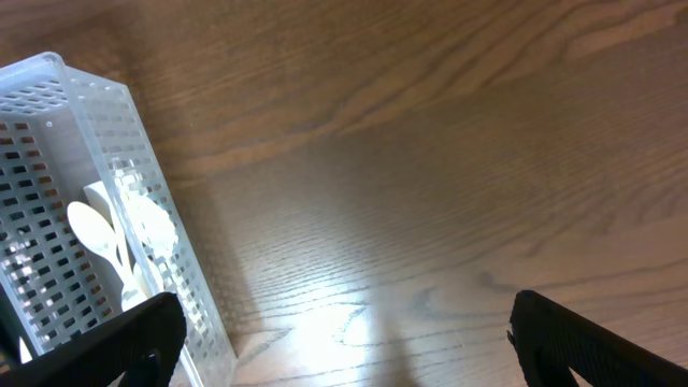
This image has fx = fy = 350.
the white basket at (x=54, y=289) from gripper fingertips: 35 cm.
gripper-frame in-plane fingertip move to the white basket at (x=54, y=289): 27 cm left and 14 cm down.
